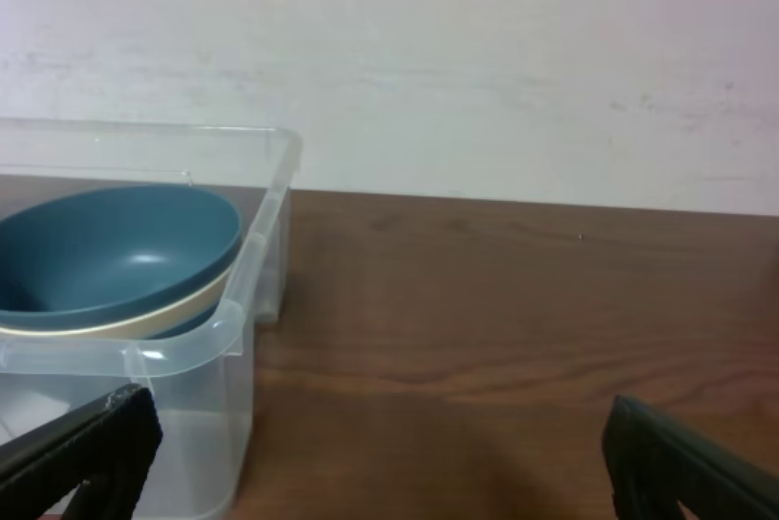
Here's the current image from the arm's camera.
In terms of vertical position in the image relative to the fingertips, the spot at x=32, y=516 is further down.
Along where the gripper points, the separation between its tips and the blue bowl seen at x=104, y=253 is 0.253m.
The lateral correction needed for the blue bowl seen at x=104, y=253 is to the left.
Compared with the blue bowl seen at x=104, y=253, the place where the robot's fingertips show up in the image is lower.
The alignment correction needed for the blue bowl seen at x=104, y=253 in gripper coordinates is 0.208m left and 0.074m down.
